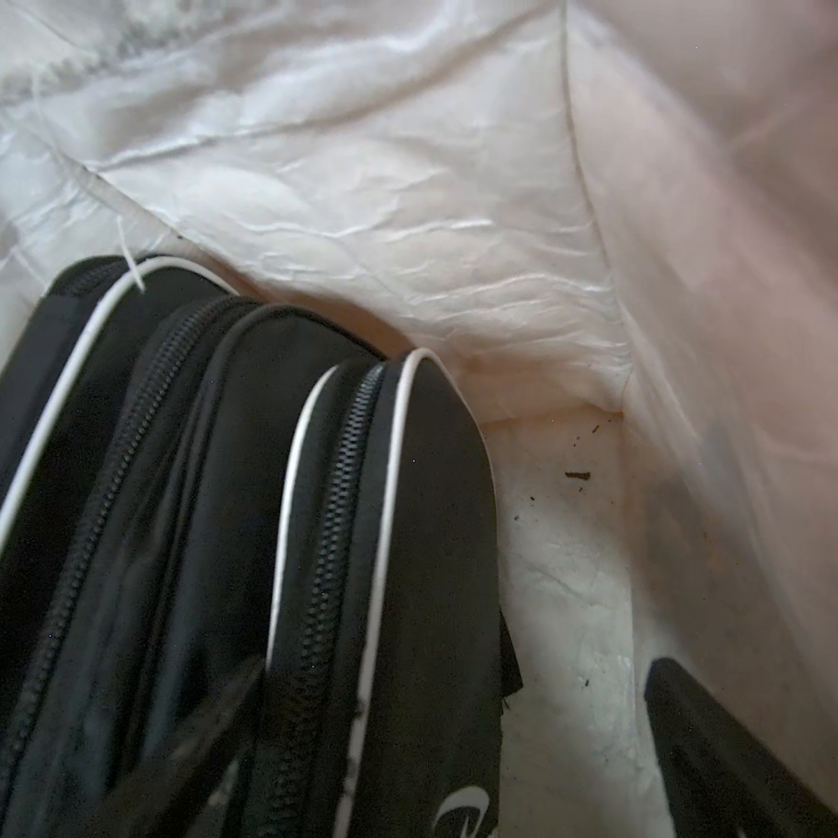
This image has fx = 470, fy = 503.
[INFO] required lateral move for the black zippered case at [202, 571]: Left.
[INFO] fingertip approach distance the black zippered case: 14 millimetres.
